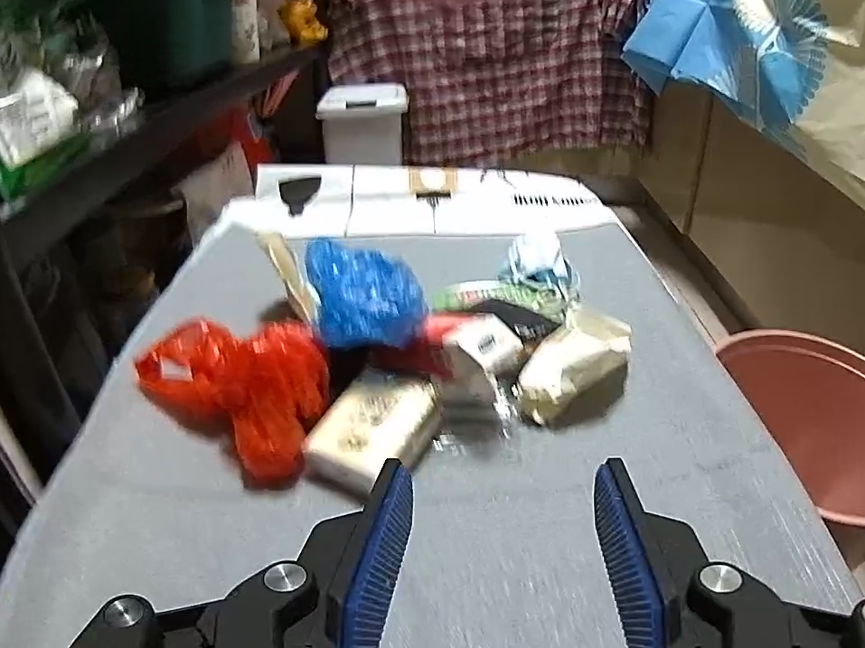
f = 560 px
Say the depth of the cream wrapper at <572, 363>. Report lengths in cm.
Around 35 centimeters.
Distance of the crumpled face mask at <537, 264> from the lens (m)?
Roughly 0.48 meters.
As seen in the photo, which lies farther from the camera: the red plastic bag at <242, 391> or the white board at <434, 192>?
The farther one is the white board.
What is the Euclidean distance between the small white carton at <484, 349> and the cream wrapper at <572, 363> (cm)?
Around 6 centimeters, point to point.
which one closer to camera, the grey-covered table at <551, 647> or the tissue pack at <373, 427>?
The grey-covered table, it seems.
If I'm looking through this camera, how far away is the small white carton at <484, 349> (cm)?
Maybe 32 centimeters.
